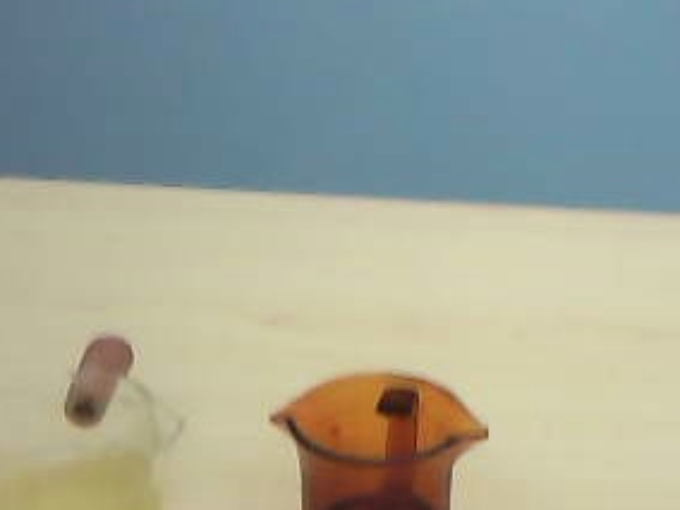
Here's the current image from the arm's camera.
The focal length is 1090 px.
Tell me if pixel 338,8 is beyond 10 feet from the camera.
No
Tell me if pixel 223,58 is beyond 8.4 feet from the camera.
No
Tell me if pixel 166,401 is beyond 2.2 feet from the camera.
No
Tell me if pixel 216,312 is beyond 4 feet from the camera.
No
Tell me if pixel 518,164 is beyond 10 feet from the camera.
No
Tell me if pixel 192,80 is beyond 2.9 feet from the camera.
Yes
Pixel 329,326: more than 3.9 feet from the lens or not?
No
